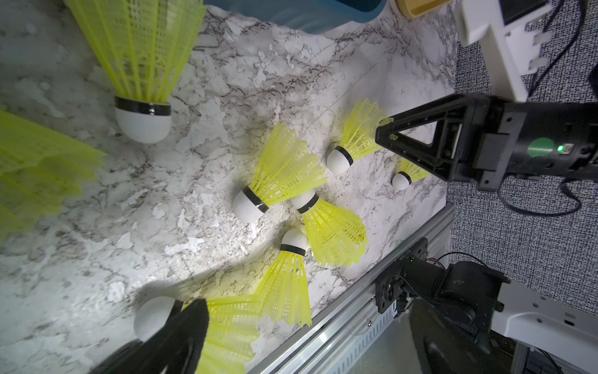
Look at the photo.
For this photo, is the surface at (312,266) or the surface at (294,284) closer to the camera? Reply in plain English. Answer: the surface at (294,284)
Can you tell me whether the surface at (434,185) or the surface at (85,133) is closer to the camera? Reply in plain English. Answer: The surface at (85,133), I think.
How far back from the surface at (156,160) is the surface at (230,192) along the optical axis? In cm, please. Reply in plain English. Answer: Looks like 3.7 cm.
